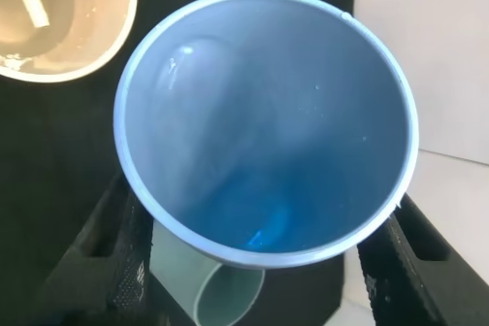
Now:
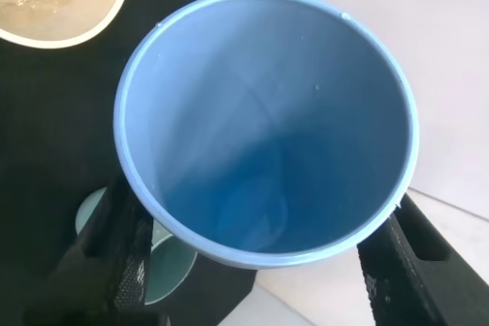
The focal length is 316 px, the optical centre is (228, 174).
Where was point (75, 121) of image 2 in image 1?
hidden
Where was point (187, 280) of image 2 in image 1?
[265, 300]
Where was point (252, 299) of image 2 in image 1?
[342, 315]
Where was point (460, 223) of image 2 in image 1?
out of view
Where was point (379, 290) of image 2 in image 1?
on the gripper
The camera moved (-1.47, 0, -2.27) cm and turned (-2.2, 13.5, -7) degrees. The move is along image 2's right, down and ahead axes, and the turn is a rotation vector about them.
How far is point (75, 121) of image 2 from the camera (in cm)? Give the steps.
Same point in image 1: hidden, so can't triangulate
Depth ≈ 25.4 cm
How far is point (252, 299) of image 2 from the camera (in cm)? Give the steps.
Same point in image 1: (342, 315)
Lens distortion: small
Corrected for the turn = (342, 315) rotated by (2.2, -13.5, 7) degrees = (246, 302)
Parallax in x = 246 - 252 = -6 px, too small to triangulate
Depth ≈ 74.7 cm
